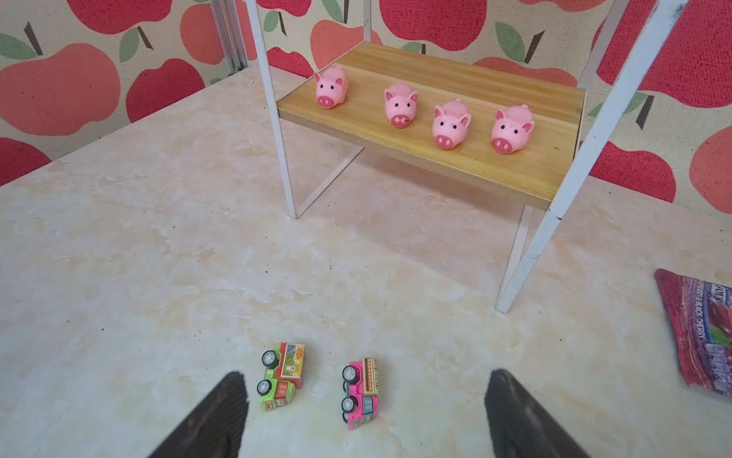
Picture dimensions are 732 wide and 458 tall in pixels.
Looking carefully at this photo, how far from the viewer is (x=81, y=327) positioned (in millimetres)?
365

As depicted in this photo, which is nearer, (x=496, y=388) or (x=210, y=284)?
(x=496, y=388)

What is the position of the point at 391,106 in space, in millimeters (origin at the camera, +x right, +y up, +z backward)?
(24, 109, -302)

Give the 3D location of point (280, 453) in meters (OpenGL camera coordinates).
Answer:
(-0.072, -0.176, -0.294)

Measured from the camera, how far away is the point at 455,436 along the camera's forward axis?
11.86 inches

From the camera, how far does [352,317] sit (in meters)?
0.371

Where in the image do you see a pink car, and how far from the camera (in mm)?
[362, 398], 294 mm

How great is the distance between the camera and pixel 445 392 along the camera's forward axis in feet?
1.061

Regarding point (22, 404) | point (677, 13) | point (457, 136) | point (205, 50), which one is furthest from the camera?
point (205, 50)

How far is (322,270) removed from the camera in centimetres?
40.9

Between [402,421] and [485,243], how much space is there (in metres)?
0.226

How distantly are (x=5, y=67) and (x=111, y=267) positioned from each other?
38.3 centimetres

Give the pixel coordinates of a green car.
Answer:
(281, 383)

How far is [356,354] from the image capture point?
34.6cm

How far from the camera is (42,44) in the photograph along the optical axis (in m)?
0.517

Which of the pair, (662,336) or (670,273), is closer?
(662,336)

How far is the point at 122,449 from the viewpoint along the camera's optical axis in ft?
0.974

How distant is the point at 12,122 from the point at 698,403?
3.164 feet

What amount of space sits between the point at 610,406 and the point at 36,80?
0.891m
